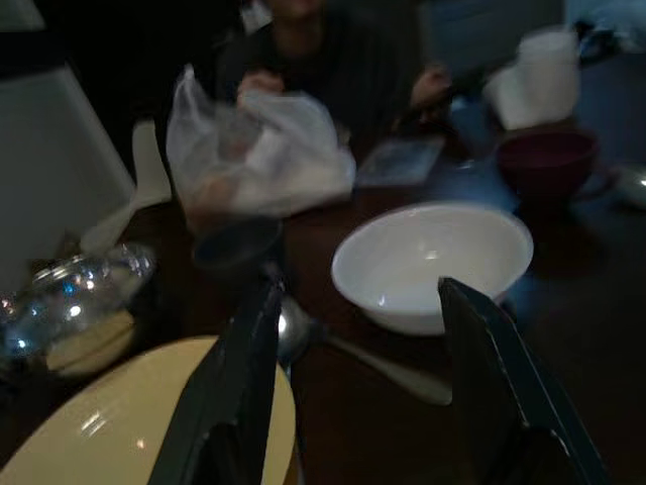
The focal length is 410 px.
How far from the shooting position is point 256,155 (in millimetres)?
542

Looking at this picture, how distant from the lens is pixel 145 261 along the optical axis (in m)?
0.412

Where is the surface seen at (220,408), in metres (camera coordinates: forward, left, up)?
(0.067, 0.017, -0.027)

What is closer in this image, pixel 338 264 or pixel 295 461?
pixel 295 461

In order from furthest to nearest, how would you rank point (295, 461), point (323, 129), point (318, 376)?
point (323, 129) > point (318, 376) > point (295, 461)

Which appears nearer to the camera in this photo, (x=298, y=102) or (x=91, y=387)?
(x=91, y=387)

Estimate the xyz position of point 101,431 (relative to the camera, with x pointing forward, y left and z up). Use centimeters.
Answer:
(31.3, 17.0, -14.3)

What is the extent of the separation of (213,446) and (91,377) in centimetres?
35.6

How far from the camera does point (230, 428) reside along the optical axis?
65 mm

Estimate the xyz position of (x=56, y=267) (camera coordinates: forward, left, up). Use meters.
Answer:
(0.437, 0.286, -0.025)

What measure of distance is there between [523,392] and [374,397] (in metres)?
0.231

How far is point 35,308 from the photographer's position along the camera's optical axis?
1.281 feet

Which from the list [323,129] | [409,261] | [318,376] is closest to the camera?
[318,376]

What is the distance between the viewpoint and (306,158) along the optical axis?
555 millimetres

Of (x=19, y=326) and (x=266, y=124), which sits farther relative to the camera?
(x=266, y=124)

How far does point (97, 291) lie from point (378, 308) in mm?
300

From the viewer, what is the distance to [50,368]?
12.88 inches

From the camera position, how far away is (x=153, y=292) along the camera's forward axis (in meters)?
0.390

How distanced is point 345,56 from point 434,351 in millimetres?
790

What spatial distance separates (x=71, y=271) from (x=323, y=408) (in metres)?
0.315

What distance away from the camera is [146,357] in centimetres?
36.0

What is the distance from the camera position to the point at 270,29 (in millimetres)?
910

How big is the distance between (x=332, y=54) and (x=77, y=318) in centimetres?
76.1
